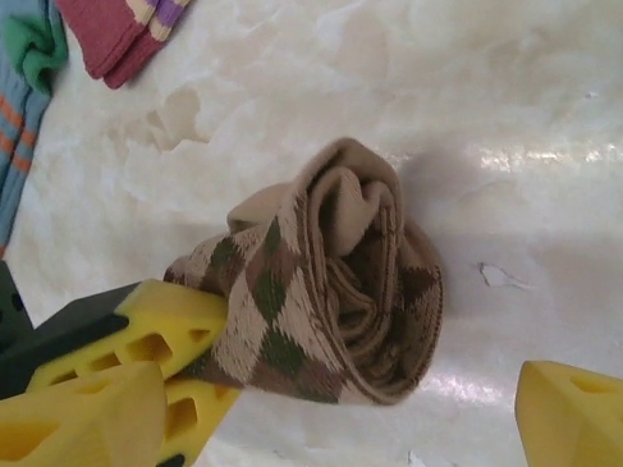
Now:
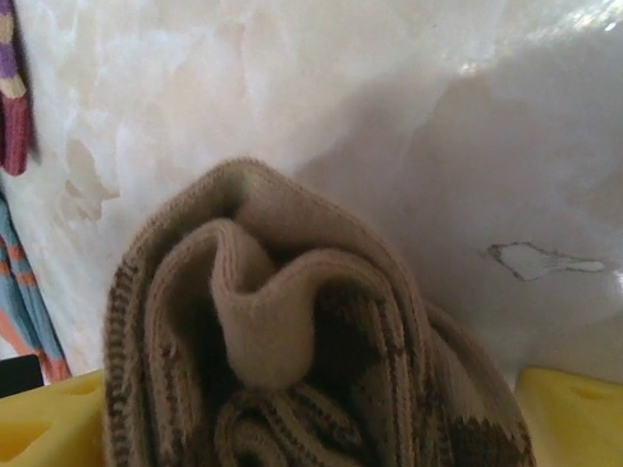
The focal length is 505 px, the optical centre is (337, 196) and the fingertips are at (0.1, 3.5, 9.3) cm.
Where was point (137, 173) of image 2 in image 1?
[240, 135]
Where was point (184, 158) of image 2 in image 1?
[294, 143]
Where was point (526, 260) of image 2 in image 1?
[495, 275]
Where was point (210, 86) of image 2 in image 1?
[346, 113]
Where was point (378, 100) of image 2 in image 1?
[455, 168]
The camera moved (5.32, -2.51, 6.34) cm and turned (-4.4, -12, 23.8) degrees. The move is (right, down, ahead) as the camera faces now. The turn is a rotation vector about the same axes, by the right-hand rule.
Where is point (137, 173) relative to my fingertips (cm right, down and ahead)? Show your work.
In image 1: (240, 135)
Lens distortion: small
Corrected for the turn = (240, 135) rotated by (4.4, 12, -23.8) degrees = (320, 120)
Shift in x = 320 − 137 = 183 px
Pixels from centre = 320 − 337 = -17 px
Depth = (focal length × move right − pixels from centre × move ahead) / shift = (505 × 5.32 − (-17) × 6.34) / 183 = (2686.6 − (-107.78)) / 183 = 2794.38 / 183 = 15.3 cm
Right of the camera = (x − centre x) × depth / focal length = (137 − 337) × 15.3 / 505 = -6.1 cm
Down from the camera = (y − centre y) × depth / focal length = (173 − 196) × 15.3 / 505 = -0.7 cm
Offset = (right, down, depth) − fingertips = (-6.1, -0.7, 15.3) − (0.1, 3.5, 9.3) = (-6.2, -4.2, 6.0) cm
If I closed now, would that point be between the fingertips? no
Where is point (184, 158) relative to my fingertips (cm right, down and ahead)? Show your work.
In image 1: (294, 143)
Lens distortion: small
Corrected for the turn = (294, 143) rotated by (4.4, 12, -23.8) degrees = (371, 105)
Shift in x = 371 − 184 = 187 px
Pixels from centre = 371 − 337 = 34 px
Depth = (focal length × move right − pixels from centre × move ahead) / shift = (505 × 5.32 − 34 × 6.34) / 187 = (2686.6 − 215.56) / 187 = 2471.04 / 187 = 13.2 cm
Right of the camera = (x − centre x) × depth / focal length = (184 − 337) × 13.2 / 505 = -4.0 cm
Down from the camera = (y − centre y) × depth / focal length = (158 − 196) × 13.2 / 505 = -1.0 cm
Offset = (right, down, depth) − fingertips = (-4.0, -1.0, 13.2) − (0.1, 3.5, 9.3) = (-4.1, -4.5, 3.9) cm
If I closed now, would that point be between the fingertips? no
